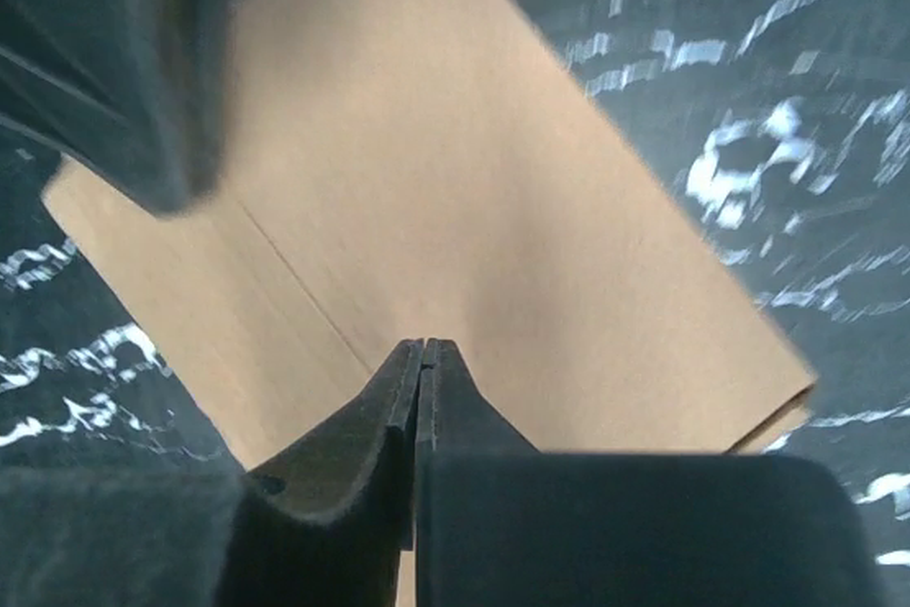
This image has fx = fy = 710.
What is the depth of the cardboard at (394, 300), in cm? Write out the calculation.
Real size ~ 13.6 cm
Edges: (224, 436), (613, 125)
Apparent size = sqrt((613 - 224)**2 + (436 - 125)**2) = 498 px
Depth = focal length * real size / apparent size = 710 * 13.6 / 498 = 19.4 cm
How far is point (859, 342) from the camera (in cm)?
23.4
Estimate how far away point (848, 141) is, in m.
0.230
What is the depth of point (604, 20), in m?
0.235
